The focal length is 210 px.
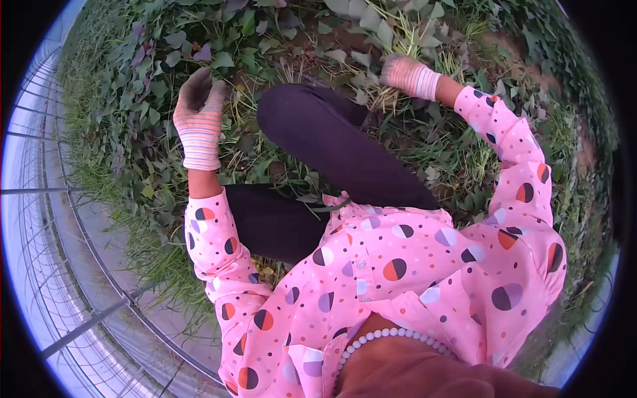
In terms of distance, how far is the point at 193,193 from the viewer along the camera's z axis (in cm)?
26.4

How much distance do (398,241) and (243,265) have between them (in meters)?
0.261

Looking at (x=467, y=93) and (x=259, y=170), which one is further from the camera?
(x=259, y=170)

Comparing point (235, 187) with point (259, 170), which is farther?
point (259, 170)

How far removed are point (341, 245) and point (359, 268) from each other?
5.3cm

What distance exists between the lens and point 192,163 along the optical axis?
0.809 feet

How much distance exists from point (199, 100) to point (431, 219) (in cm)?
40.8

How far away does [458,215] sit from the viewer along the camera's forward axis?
2.023ft

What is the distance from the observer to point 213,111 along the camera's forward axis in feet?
0.750

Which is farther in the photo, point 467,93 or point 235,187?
point 235,187

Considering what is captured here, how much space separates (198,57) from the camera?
44.0 centimetres

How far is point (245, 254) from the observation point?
1.185 feet

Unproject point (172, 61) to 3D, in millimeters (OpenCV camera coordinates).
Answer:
(-469, -448, 435)

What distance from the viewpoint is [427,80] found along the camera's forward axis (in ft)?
1.054

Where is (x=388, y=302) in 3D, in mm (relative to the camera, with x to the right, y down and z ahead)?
(68, 96, 160)

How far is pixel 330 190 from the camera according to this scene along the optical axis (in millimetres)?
662

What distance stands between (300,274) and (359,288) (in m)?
0.109

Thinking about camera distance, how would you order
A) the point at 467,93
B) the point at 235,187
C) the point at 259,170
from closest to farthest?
the point at 467,93 → the point at 235,187 → the point at 259,170

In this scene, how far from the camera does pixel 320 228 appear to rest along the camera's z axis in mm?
527

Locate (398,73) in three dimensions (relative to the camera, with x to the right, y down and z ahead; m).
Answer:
(0.173, -0.252, 0.337)

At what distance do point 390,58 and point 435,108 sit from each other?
26.0 centimetres

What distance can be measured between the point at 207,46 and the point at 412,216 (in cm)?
70.7

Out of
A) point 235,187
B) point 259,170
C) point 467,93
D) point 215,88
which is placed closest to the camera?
point 215,88
